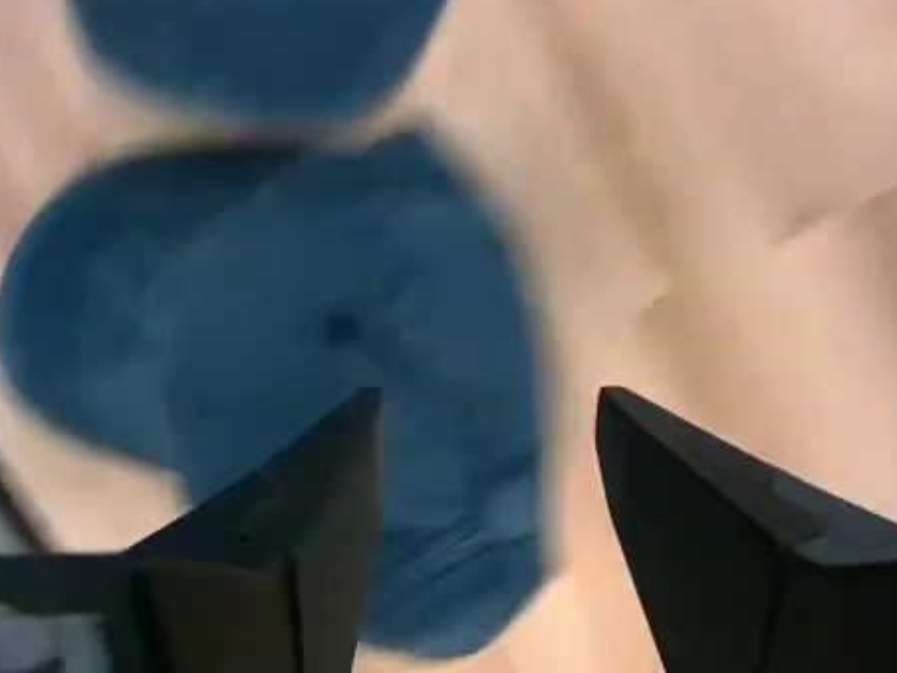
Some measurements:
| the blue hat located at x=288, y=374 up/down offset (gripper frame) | down: 5.6 cm |
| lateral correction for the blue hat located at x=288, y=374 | left |
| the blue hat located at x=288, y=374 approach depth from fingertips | 13.6 cm |
